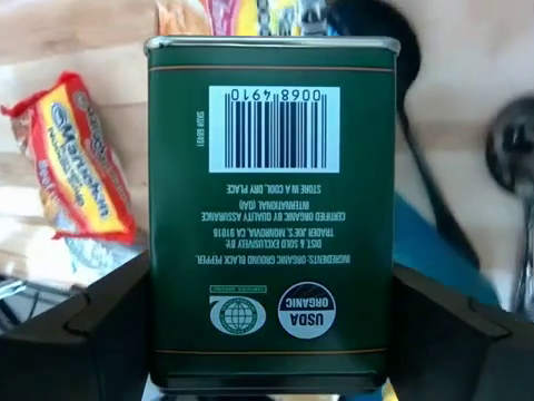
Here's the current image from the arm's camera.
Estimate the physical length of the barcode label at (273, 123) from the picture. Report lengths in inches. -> Approx. 1.1 inches.
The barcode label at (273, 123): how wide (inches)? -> Approx. 0.7 inches.
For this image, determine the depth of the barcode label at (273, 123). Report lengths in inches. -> Approx. 3.1 inches.
